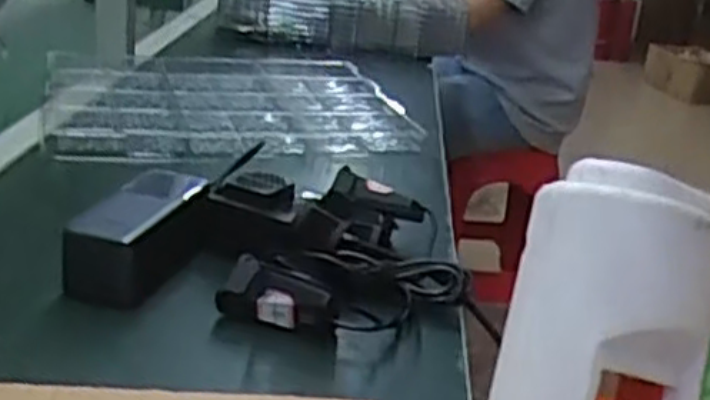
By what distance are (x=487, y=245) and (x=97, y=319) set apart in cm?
195.0

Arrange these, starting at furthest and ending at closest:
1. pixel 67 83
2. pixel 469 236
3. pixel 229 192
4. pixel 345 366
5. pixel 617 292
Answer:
pixel 469 236 > pixel 67 83 > pixel 229 192 > pixel 345 366 > pixel 617 292

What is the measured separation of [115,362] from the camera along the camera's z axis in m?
0.569

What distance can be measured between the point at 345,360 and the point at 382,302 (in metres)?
0.050

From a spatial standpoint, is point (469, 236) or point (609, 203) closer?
point (609, 203)

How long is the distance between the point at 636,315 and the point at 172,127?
845 mm

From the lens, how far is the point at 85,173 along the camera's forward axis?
0.849m

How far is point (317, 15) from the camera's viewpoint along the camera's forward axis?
1454 millimetres

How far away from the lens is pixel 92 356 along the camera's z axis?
22.54 inches

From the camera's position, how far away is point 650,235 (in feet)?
0.557

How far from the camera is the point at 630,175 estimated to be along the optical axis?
0.583 feet

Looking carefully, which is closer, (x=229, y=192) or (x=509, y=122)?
(x=229, y=192)

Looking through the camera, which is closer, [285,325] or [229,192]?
[285,325]

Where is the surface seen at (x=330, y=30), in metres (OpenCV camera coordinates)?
(-0.038, -0.267, 1.470)

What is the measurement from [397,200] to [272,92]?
0.438 metres

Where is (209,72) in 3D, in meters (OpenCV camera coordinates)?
(-0.183, -0.161, 1.183)

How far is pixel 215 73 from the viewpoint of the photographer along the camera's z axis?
1.182m

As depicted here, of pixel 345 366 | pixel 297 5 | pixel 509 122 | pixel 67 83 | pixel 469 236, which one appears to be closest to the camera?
pixel 345 366

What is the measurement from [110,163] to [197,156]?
0.086 meters

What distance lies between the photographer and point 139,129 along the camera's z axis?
952 millimetres

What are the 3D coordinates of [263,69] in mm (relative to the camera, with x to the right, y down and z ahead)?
(-121, -173, 1238)

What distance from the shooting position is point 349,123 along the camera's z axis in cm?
105.2

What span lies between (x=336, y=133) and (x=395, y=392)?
19.34 inches
